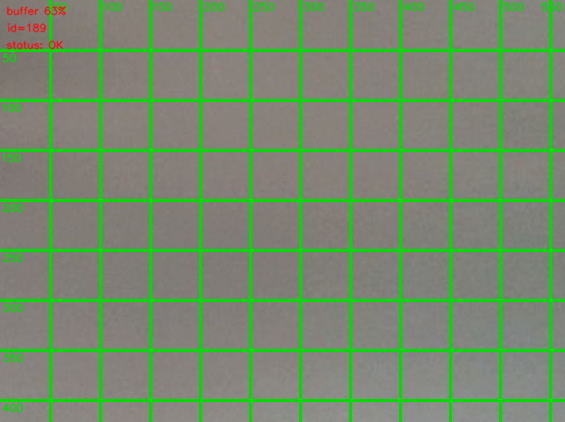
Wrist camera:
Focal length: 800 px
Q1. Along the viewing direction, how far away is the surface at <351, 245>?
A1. About 56.3 cm

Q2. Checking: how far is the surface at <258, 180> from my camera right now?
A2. About 56.2 cm

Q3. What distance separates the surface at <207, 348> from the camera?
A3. About 53.2 cm

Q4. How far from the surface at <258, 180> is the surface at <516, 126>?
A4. About 18.8 cm

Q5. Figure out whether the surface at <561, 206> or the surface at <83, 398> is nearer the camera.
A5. The surface at <83, 398>

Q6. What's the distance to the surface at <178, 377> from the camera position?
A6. About 52.5 cm

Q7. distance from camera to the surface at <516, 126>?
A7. About 60.1 cm

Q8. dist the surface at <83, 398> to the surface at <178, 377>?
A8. About 6.4 cm

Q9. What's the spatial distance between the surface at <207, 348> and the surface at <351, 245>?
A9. About 12.2 cm

